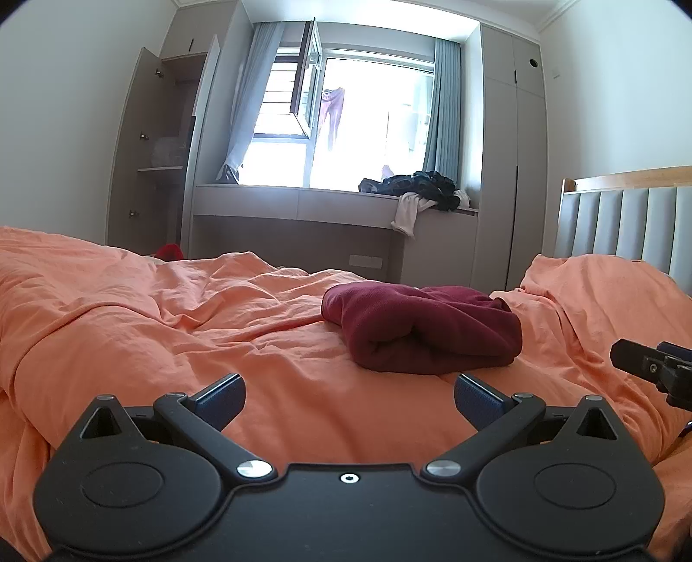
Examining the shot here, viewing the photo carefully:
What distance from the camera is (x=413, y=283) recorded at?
79.54 inches

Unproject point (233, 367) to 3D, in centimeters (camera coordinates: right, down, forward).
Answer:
(-10.3, 5.9, 26.6)

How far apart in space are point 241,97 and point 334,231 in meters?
1.357

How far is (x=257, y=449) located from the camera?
7.18 inches

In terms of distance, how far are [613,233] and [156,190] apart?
9.547ft

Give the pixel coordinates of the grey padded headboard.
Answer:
(626, 220)

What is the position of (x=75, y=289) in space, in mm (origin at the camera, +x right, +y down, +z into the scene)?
(-503, -18, 431)

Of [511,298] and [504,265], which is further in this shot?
[504,265]

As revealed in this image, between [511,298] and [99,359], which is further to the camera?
[511,298]

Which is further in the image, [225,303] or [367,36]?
[367,36]

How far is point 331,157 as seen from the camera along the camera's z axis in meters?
2.589

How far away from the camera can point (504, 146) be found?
1.877 m

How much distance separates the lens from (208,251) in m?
2.182

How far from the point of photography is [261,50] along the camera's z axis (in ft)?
6.623

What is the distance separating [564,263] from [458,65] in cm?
225.4

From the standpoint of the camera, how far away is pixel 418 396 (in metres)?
0.252

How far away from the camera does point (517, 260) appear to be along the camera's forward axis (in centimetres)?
201.9

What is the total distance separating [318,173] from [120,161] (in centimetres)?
160.6

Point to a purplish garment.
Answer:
(333, 116)
